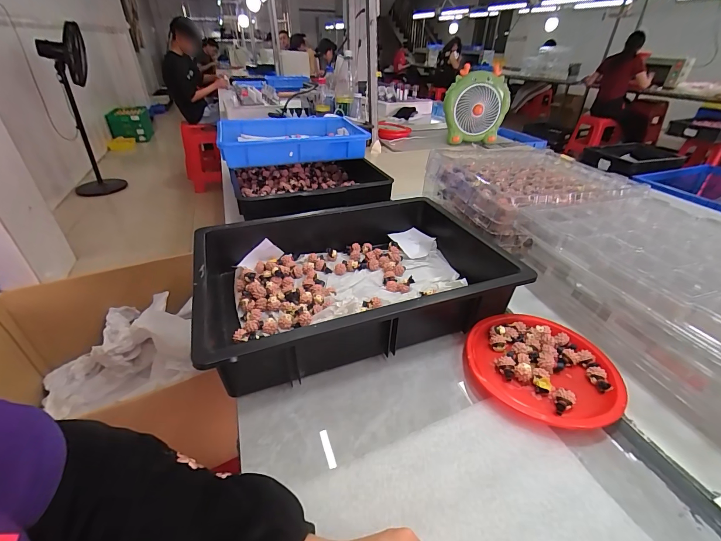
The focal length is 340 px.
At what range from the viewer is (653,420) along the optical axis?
39.8 centimetres

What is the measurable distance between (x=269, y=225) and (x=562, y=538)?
55.1cm

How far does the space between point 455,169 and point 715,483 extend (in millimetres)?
608

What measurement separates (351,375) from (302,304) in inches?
5.41

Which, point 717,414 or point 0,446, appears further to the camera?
point 717,414

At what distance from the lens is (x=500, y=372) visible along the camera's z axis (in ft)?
1.425

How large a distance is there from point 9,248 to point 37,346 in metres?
1.474

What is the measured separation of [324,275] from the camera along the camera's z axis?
61.1 cm

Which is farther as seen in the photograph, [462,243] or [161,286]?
[161,286]

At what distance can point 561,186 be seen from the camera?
0.697m

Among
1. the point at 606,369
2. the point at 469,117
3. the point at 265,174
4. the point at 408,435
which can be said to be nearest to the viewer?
the point at 408,435

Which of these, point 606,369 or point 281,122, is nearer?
point 606,369

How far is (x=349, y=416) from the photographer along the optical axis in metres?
0.386

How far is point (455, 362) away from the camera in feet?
1.500

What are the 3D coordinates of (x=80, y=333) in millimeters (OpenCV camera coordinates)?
(-601, 135, 720)

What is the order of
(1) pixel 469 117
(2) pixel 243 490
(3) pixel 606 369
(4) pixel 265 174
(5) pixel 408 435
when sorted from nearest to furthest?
(2) pixel 243 490 < (5) pixel 408 435 < (3) pixel 606 369 < (4) pixel 265 174 < (1) pixel 469 117

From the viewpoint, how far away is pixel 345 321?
38.5 centimetres

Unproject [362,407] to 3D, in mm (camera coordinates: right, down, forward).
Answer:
(2, 162, 398)

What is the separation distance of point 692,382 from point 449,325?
282 mm

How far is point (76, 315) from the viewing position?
2.342 ft

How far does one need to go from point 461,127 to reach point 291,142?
3.345 feet

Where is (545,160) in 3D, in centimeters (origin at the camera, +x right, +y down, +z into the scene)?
(45.4, -26.9, 82.1)

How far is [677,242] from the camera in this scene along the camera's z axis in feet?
1.567
